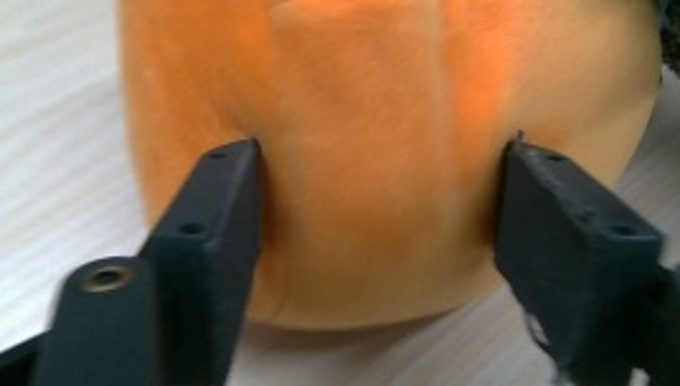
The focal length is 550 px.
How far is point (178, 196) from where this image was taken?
0.080m

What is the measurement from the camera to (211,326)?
0.073 metres

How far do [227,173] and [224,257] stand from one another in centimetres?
1.6

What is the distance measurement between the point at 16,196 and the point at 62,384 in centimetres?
15.3

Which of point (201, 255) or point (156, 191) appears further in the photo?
point (156, 191)

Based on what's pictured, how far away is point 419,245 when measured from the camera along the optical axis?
0.104 metres

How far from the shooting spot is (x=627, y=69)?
0.390ft

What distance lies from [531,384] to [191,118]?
0.108 metres

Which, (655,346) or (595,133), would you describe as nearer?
(655,346)

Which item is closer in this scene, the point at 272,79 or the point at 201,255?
the point at 201,255

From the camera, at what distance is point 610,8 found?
0.109m

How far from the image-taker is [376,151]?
0.314ft

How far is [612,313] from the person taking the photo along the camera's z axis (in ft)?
0.243

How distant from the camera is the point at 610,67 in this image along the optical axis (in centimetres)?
11.4

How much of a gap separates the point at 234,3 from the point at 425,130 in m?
0.046

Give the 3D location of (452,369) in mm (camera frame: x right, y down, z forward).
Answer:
(30, 46, 148)

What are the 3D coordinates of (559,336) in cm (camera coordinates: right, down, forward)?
(3.1, 2.0, 8.1)
